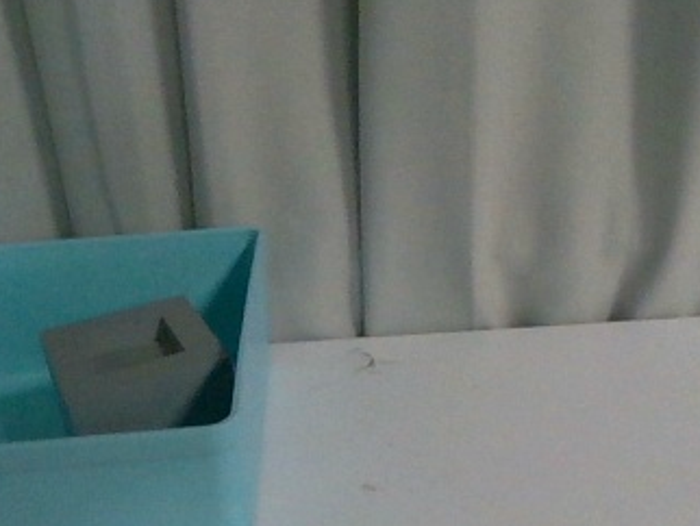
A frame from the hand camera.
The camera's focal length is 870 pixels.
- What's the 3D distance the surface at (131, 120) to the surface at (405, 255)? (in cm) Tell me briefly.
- approx 20.5 cm
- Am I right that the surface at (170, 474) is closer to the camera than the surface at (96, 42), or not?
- Yes
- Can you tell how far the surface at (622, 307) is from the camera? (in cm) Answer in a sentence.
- It's about 66.9 cm away.
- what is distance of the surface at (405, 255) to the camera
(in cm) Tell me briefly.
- 62.7 cm or so.
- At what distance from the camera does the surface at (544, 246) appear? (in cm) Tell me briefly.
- Close to 63.7 cm.
